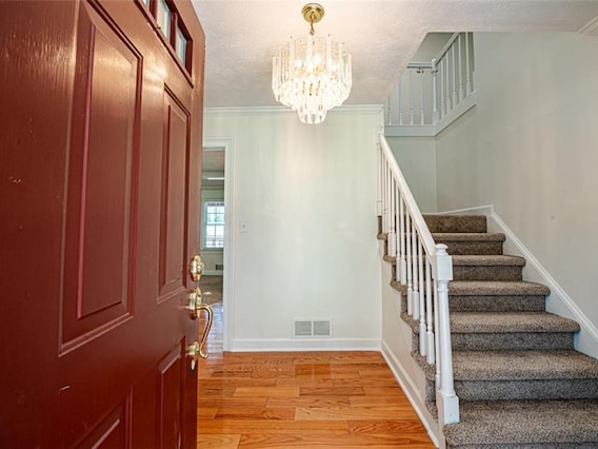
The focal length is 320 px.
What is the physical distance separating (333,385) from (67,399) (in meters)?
2.10

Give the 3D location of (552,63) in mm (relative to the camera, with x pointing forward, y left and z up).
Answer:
(2189, -1815, 1151)

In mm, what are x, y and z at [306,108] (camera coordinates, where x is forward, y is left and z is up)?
(1914, -50, 704)

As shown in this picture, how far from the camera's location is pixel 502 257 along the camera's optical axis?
2532 mm

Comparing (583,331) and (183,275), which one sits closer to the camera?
(183,275)

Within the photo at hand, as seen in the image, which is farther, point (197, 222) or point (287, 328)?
point (287, 328)

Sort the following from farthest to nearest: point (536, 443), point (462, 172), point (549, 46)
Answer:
point (462, 172) > point (549, 46) > point (536, 443)

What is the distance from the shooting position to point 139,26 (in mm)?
704

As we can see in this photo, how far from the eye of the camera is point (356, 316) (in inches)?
118

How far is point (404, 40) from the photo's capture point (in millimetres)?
1967

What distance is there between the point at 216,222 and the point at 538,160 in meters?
7.64

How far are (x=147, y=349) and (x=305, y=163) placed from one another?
2.53m

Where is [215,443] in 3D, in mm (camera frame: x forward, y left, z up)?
(1705, 443, -1163)

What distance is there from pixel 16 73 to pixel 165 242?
0.51 metres

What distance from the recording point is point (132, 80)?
2.24 ft

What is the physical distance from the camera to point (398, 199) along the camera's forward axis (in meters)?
2.36

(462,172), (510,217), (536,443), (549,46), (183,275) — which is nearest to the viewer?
(183,275)

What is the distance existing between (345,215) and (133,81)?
2.50 metres

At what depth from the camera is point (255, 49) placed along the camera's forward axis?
210 centimetres

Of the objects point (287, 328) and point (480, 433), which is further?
point (287, 328)

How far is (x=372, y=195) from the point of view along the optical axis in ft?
9.98

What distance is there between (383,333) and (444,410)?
1.34 m

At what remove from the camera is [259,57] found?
2.21 m
